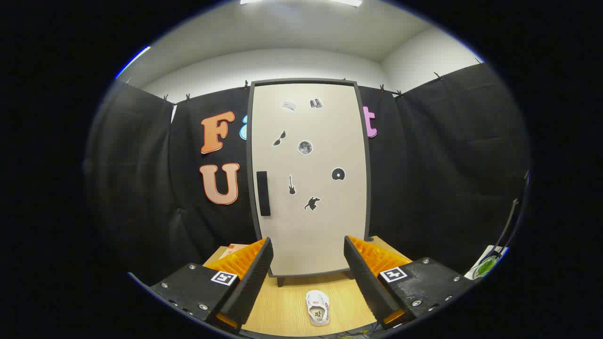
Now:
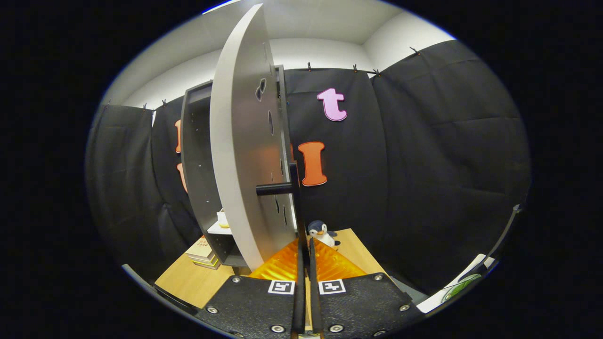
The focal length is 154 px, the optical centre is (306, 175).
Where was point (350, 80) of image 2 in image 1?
[379, 100]
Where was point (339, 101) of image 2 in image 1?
[371, 119]
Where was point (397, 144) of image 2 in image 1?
[415, 159]
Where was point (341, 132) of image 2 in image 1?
[372, 147]
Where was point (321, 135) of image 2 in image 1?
hidden
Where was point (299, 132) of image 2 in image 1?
hidden
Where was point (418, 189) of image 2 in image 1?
[431, 197]
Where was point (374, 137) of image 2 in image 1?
[398, 153]
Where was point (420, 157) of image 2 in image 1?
[434, 169]
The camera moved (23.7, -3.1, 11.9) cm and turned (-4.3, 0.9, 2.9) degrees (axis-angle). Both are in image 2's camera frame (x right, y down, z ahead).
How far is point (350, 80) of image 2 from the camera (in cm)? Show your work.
In image 1: (379, 100)
Lens distortion: too large to triangulate
Depth: about 85.1 cm
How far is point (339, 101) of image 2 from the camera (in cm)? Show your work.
In image 1: (371, 119)
Lens distortion: too large to triangulate
Depth: about 86.8 cm
